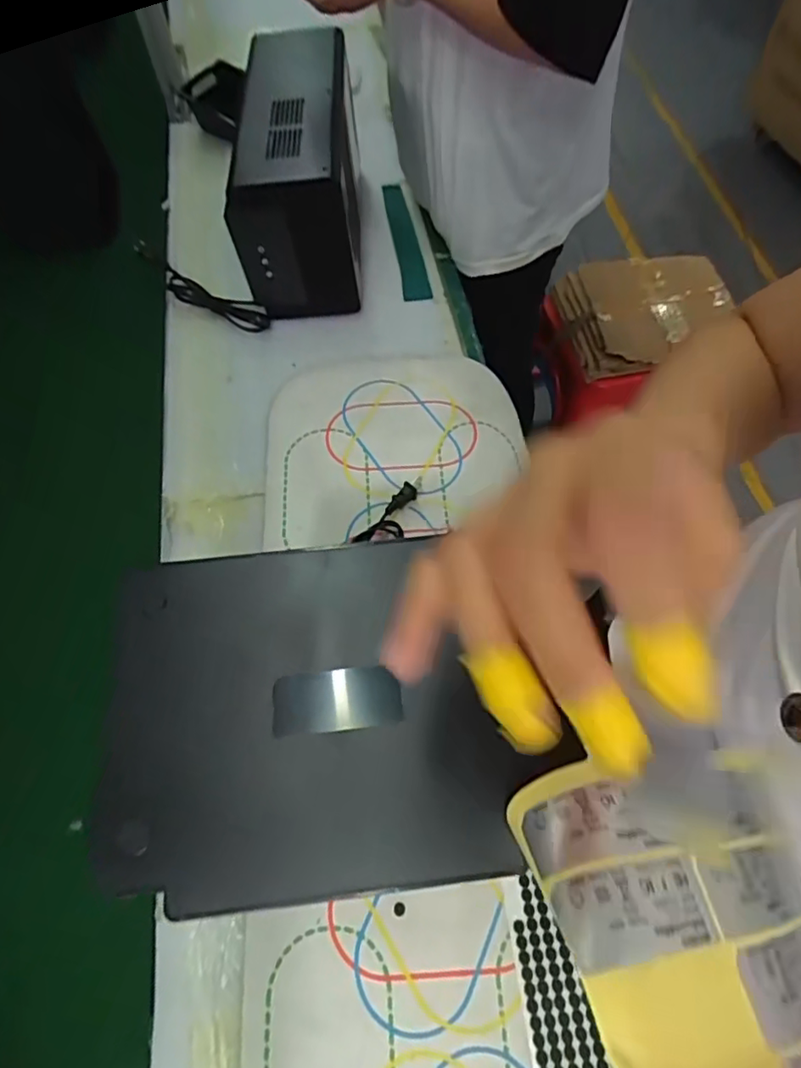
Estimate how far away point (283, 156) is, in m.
0.74
